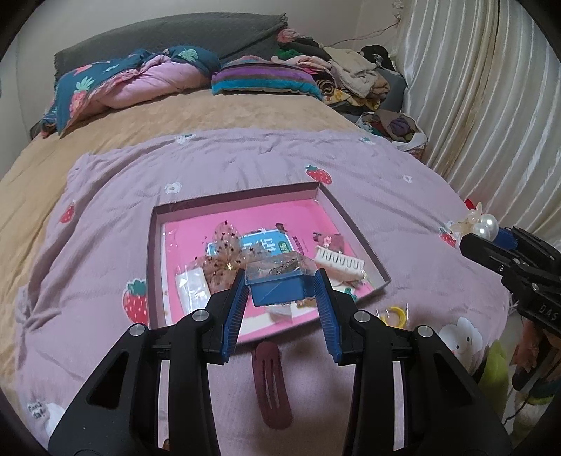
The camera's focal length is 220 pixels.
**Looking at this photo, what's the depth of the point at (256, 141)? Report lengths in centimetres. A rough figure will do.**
about 54 centimetres

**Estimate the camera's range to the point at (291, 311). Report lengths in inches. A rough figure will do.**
about 10 inches

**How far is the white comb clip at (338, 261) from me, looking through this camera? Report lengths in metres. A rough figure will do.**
about 0.28 metres

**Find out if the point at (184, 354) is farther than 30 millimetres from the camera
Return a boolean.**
true

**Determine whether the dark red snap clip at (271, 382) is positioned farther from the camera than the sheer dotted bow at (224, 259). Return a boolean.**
false

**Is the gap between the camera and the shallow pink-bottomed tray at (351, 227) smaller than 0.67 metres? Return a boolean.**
true

